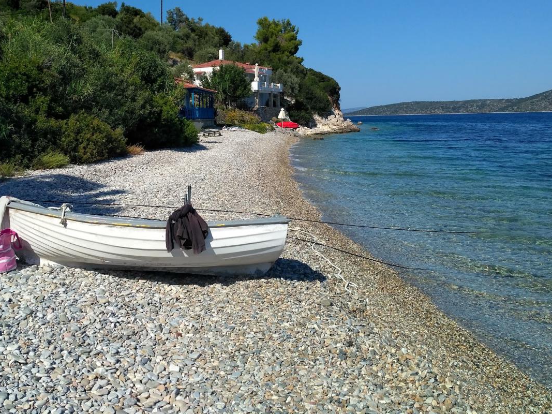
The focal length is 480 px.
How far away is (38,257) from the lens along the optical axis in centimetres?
681

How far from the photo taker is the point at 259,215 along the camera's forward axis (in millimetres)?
11103

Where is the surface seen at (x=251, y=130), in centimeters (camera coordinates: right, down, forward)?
(-210, -657, 4160)

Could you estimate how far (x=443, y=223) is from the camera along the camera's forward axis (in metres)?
12.7

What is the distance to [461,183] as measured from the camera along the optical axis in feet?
66.6

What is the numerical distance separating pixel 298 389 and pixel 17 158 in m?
13.0

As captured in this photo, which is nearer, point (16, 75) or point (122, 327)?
point (122, 327)

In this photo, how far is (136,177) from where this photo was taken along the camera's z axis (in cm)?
1510

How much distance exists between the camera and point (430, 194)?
17189 millimetres

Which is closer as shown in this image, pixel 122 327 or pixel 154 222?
pixel 122 327

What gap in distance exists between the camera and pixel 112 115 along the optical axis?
19493 millimetres

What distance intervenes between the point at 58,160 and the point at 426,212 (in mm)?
11505

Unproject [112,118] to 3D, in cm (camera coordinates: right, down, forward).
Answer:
(-663, -359, 1929)

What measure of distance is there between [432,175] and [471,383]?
1854 centimetres

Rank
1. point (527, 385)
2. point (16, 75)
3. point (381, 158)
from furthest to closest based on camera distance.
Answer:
1. point (381, 158)
2. point (16, 75)
3. point (527, 385)

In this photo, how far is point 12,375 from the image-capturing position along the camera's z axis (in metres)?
4.23

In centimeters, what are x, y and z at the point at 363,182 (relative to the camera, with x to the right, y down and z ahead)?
(357, -100, 1986)

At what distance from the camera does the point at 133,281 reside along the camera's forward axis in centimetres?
654

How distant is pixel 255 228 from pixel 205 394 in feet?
8.12

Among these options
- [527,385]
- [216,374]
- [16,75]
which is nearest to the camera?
[216,374]

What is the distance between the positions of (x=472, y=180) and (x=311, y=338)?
58.4 feet

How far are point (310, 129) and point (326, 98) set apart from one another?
27.3ft

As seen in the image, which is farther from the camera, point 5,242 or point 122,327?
point 5,242
